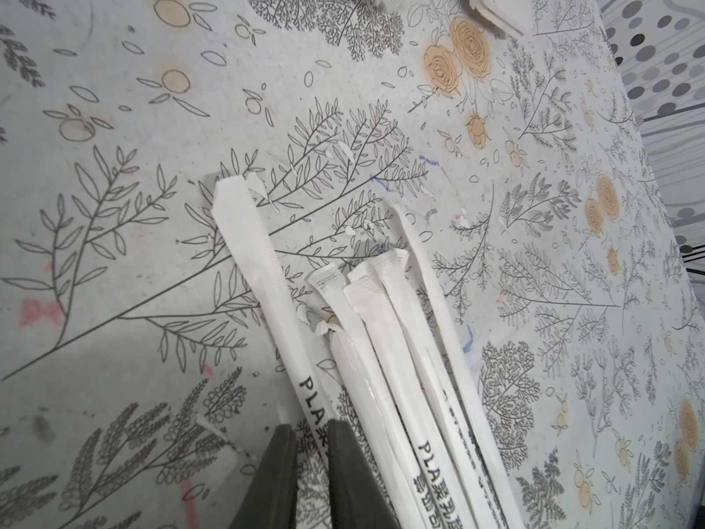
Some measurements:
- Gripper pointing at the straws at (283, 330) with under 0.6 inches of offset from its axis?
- No
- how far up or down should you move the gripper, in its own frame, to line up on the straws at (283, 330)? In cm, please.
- Move the gripper 2.5 centimeters up.
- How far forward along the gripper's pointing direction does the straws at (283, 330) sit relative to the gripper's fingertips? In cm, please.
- Still 1.8 centimeters.
